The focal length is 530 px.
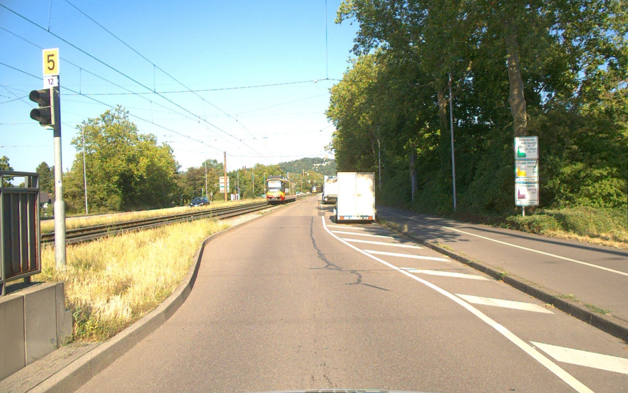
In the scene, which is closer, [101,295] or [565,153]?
[101,295]

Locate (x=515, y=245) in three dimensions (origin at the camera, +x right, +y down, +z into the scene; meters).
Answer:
(4.99, 1.26, 13.37)

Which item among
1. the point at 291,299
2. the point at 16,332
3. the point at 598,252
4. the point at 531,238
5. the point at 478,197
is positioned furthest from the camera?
the point at 478,197

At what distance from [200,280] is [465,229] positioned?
39.8ft

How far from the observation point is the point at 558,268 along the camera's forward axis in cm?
953

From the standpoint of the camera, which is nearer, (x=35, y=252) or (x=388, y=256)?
(x=35, y=252)

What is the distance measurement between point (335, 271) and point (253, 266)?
6.12 ft

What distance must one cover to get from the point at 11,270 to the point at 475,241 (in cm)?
1252

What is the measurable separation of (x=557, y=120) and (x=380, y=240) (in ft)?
25.3

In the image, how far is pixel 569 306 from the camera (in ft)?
23.0

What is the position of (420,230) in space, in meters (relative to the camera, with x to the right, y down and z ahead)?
(3.80, 1.31, 19.78)

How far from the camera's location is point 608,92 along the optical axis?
2389 centimetres

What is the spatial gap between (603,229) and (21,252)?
1538cm

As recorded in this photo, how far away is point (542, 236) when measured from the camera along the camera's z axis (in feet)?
49.5

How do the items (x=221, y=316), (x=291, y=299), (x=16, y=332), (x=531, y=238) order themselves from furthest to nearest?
(x=531, y=238), (x=291, y=299), (x=221, y=316), (x=16, y=332)

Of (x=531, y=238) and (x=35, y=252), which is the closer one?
(x=35, y=252)

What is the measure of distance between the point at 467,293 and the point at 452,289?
393 millimetres

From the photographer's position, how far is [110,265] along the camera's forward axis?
27.7 ft

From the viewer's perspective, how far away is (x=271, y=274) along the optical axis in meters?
10.1

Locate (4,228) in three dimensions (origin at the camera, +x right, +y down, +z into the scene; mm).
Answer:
(-2490, 267, 4174)

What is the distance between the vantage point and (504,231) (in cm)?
1738

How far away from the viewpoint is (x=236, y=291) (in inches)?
328

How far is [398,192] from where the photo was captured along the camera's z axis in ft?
147
